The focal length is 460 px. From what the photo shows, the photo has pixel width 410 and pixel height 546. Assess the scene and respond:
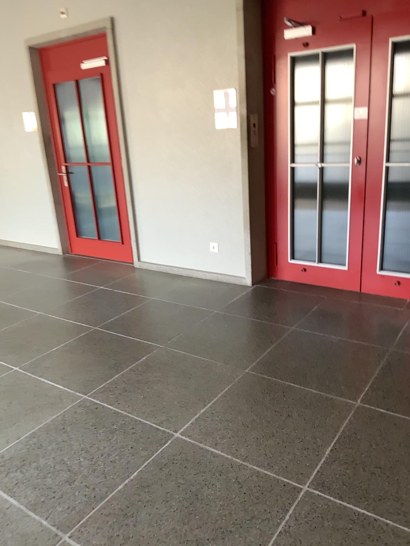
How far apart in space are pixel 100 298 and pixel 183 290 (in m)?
0.76

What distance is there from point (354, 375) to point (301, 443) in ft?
2.29

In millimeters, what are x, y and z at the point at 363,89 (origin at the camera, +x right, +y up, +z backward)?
(1179, 1365, -3420)

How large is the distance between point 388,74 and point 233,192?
1.51 m

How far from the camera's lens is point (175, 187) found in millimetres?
4434

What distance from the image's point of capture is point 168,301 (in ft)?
13.0

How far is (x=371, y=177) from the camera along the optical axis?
3559mm

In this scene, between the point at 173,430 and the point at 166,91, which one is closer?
the point at 173,430

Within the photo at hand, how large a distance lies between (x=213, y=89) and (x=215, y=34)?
423mm

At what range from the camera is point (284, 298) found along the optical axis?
3857 millimetres

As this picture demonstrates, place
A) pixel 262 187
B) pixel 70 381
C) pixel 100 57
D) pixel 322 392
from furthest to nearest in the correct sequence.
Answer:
pixel 100 57 > pixel 262 187 > pixel 70 381 > pixel 322 392

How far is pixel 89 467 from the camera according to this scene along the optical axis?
2.07 meters

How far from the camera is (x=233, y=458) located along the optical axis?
2.06 meters

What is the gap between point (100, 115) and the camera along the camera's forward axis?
4.80 m

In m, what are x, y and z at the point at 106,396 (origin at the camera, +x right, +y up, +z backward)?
(-0.57, -0.72, -2.61)

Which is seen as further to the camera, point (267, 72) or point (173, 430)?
point (267, 72)

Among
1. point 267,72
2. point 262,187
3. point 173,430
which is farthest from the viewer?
point 262,187

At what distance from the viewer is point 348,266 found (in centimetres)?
389

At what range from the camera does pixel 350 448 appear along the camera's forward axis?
6.82 ft

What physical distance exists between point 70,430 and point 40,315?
1704 mm

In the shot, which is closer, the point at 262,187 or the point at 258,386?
the point at 258,386

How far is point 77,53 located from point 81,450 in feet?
13.7

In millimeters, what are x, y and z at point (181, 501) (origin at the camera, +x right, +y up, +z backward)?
(-98, -930, -1843)
